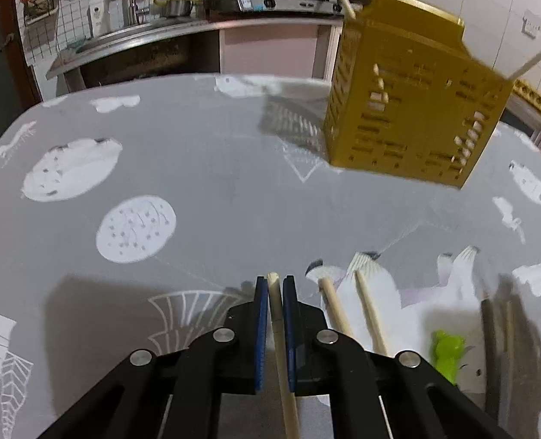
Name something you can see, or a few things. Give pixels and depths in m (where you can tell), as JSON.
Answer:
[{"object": "yellow slotted utensil holder", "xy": [403, 109], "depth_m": 0.179}, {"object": "table", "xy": [188, 160], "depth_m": 0.218}, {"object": "sink counter", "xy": [136, 32]}, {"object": "pale wooden chopstick", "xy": [289, 409], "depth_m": 0.103}]

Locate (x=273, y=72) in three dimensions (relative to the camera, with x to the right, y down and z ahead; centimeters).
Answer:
(1.1, -67.8, 109.1)

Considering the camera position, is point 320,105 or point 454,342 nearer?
point 454,342

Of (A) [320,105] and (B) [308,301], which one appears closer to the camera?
(B) [308,301]

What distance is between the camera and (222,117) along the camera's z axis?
26.3cm

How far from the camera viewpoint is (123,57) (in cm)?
69.3

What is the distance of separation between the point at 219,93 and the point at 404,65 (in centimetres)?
22.0

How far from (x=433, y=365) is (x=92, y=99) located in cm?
47.5

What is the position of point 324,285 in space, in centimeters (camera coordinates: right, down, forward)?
(3.2, 4.0, 15.6)

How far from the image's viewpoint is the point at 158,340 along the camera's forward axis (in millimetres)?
126

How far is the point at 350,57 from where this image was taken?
0.17m

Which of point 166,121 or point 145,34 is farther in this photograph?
point 145,34

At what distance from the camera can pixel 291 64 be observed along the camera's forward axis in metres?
1.12

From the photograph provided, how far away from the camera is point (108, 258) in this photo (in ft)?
0.50

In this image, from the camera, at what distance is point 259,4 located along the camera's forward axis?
810 millimetres

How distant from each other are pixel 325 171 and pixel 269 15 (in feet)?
3.32

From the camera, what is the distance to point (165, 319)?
0.441ft

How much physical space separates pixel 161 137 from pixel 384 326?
0.813 ft
